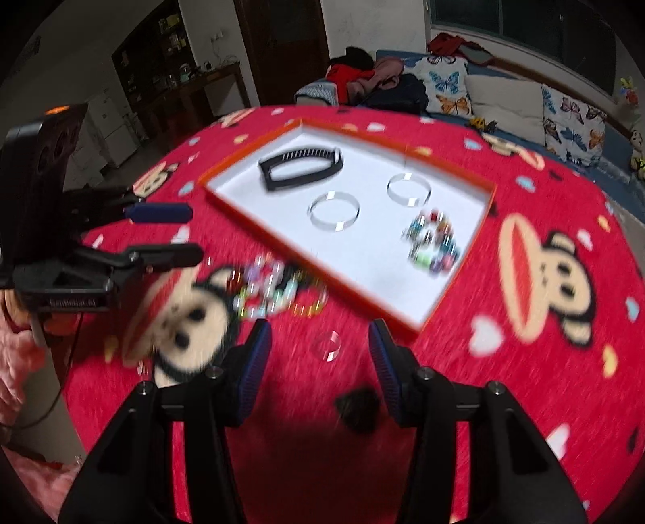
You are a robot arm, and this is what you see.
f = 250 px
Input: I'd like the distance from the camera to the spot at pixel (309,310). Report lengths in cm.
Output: 18.8
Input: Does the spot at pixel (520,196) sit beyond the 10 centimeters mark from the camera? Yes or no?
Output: Yes.
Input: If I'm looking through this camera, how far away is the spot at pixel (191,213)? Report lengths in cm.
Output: 18.4
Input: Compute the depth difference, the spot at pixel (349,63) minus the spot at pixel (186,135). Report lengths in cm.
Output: -104.4
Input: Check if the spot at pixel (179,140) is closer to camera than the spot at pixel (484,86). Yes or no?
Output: No.
